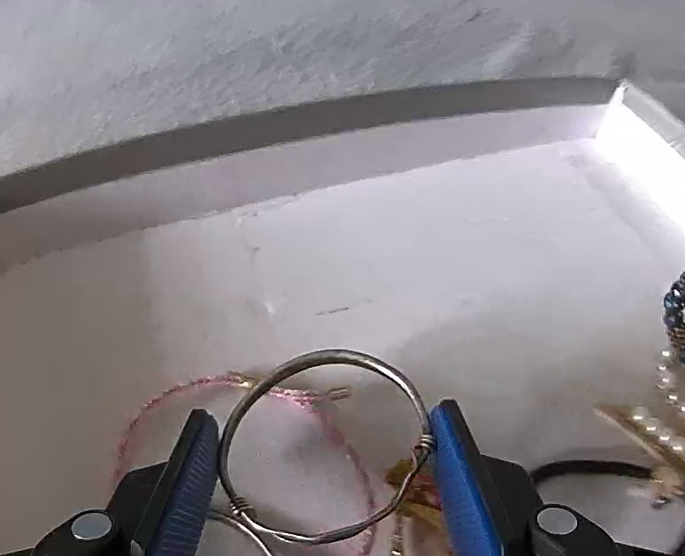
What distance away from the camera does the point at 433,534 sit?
11.9 centimetres

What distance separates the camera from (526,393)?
150mm

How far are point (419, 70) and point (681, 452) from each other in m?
0.235

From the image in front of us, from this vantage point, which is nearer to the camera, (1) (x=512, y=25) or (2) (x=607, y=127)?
(2) (x=607, y=127)

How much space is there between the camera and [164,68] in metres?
0.268

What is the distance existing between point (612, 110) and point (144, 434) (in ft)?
0.774

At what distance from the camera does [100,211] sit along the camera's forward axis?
0.555 feet

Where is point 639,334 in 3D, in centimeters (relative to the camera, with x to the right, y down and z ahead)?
(10.3, 1.9, 16.7)

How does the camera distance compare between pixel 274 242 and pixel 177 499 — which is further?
pixel 274 242

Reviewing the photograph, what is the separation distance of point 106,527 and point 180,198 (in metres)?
0.127

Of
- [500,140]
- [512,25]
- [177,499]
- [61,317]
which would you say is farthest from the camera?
[512,25]

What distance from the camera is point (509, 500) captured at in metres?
0.084

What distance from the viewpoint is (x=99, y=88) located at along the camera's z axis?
253mm

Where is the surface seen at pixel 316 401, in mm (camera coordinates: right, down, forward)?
(-7, 34, 145)

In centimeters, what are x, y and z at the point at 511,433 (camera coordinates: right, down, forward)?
(4.7, 4.3, 14.2)

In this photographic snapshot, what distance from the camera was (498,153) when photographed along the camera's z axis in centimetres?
22.1

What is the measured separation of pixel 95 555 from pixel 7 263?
0.445 ft

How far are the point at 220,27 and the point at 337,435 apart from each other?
10.51 inches

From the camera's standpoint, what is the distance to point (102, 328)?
155mm

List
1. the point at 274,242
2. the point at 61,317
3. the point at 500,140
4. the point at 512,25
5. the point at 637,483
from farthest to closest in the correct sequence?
the point at 512,25 → the point at 500,140 → the point at 274,242 → the point at 61,317 → the point at 637,483

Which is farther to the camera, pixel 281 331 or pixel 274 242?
pixel 274 242

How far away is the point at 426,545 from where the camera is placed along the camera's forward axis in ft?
0.384

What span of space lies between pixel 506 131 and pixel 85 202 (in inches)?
6.52
